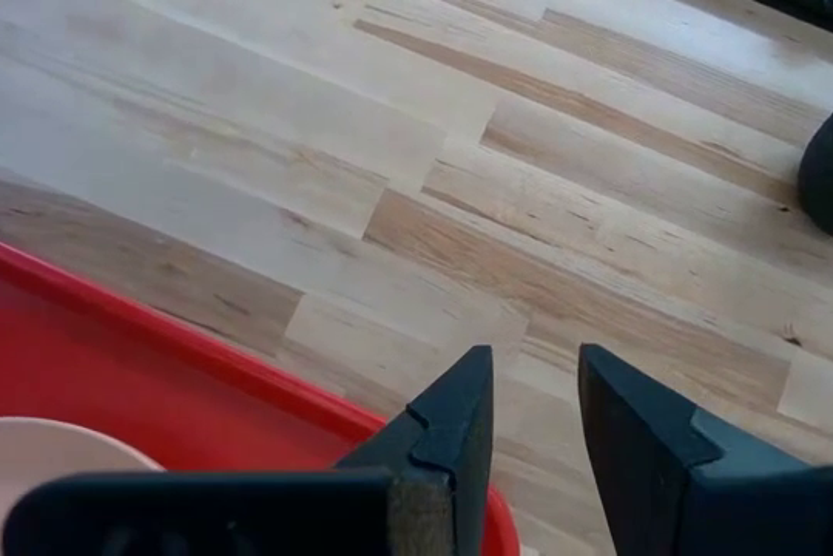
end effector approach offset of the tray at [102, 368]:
6.5 inches
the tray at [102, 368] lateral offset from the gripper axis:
9.6 inches to the left
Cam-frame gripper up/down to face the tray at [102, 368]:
down
